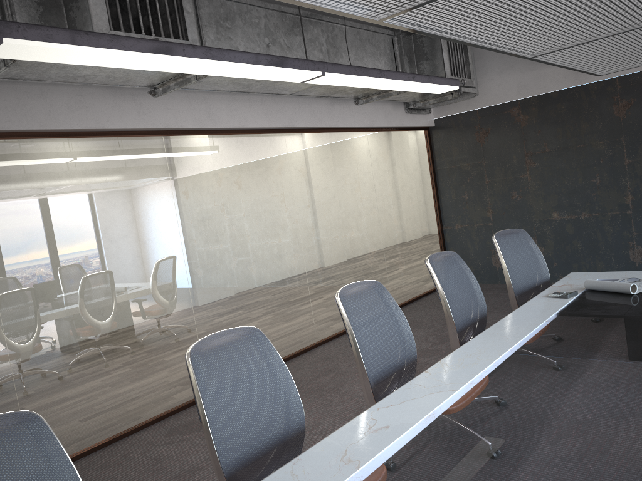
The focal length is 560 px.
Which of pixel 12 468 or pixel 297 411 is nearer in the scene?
pixel 12 468

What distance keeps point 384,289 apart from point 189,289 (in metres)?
2.43

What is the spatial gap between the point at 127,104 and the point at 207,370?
3.06 meters

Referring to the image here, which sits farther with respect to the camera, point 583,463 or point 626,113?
point 626,113

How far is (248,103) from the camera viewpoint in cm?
552

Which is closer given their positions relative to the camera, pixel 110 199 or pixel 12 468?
pixel 12 468

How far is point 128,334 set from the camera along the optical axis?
453cm

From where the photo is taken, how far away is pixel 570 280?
165 inches

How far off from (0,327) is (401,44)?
14.8 feet

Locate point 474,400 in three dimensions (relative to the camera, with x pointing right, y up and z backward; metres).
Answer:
(0.63, -0.65, -2.27)

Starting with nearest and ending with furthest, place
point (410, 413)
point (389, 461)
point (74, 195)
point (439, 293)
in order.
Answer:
point (389, 461) → point (410, 413) → point (439, 293) → point (74, 195)

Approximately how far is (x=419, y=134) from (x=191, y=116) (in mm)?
4193

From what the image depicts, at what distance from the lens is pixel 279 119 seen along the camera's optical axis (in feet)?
19.2

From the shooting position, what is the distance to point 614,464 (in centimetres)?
165

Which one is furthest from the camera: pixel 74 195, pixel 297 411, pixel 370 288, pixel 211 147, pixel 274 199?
pixel 274 199

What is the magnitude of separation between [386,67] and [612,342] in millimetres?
3849

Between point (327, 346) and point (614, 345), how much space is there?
12.6 feet

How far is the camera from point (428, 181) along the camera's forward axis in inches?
329

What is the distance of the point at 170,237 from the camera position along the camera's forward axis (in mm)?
4885

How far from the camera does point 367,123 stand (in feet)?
23.1

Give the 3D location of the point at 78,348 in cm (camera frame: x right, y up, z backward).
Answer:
(-184, -82, -421)

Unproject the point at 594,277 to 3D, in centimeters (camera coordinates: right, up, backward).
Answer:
(205, -28, -418)

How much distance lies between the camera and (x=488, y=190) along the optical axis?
798cm
